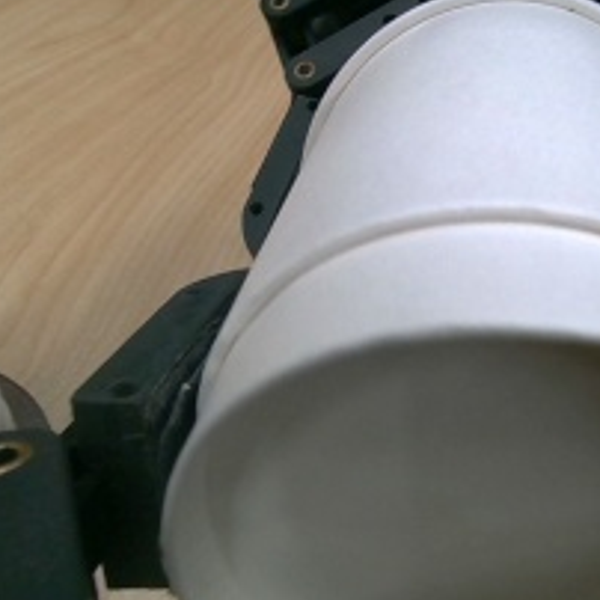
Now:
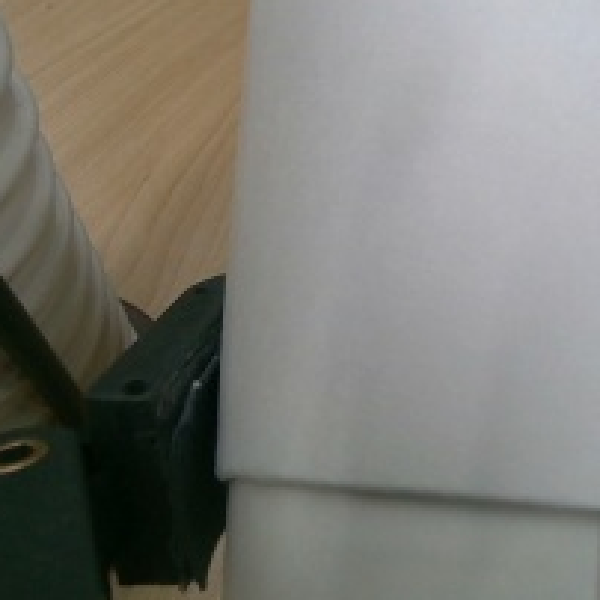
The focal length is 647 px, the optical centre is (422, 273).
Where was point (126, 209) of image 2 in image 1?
[3, 275]
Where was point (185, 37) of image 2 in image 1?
[76, 101]
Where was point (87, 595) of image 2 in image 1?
on the gripper
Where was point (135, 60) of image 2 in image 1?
[21, 122]
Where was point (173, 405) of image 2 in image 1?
on the gripper
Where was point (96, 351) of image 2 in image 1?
out of view
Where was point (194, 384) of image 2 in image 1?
on the gripper
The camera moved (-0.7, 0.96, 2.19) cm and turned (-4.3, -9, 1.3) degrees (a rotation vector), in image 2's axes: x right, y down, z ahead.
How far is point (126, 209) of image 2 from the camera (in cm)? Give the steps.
Match in image 1: (3, 275)
Lens distortion: small
With the camera's turn undone = (3, 275) rotated by (4.3, 9, -1.3) degrees = (134, 236)
Parallax in y = 236 − 209 = 27 px
Pixels from centre = 236 − 273 = -37 px
Depth = (focal length × move down − pixels from centre × move ahead) ÷ parallax = (647 × 0.96 − (-37) × 2.19) ÷ 27 = (621.12 − (-81.03)) ÷ 27 = 702.15 ÷ 27 = 26.0 cm
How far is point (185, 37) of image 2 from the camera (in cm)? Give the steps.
Match in image 1: (76, 101)
Lens distortion: small
With the camera's turn undone = (76, 101) rotated by (4.3, 9, -1.3) degrees = (188, 68)
Parallax in y = 68 − 37 = 31 px
Pixels from centre = 68 − 273 = -205 px
Depth = (focal length × move down − pixels from centre × move ahead) ÷ parallax = (647 × 0.96 − (-205) × 2.19) ÷ 31 = (621.12 − (-448.95)) ÷ 31 = 1070.07 ÷ 31 = 34.5 cm
